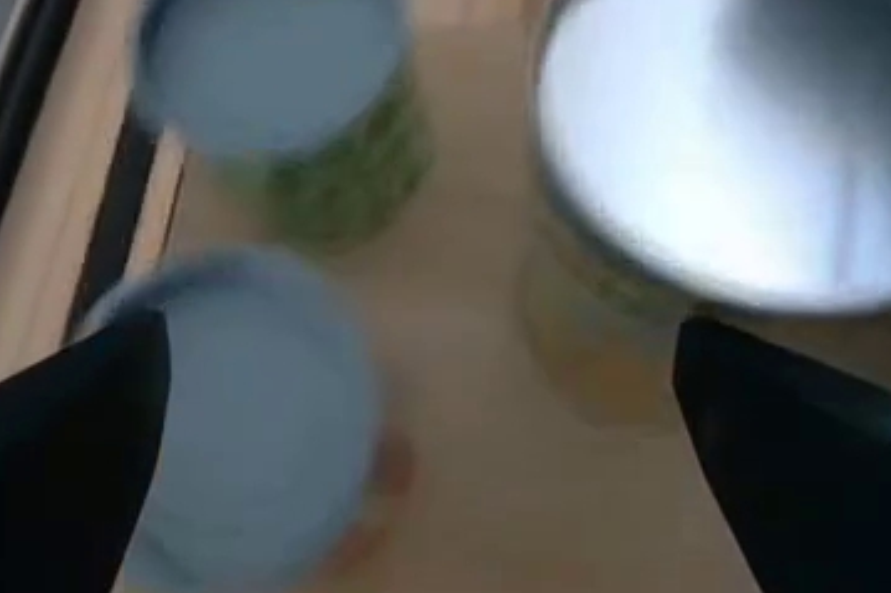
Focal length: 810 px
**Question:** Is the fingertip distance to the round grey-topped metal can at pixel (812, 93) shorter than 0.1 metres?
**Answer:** Yes

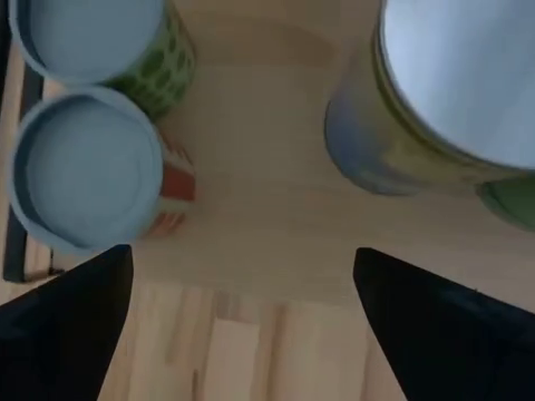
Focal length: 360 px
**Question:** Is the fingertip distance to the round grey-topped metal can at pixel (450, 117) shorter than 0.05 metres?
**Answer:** No

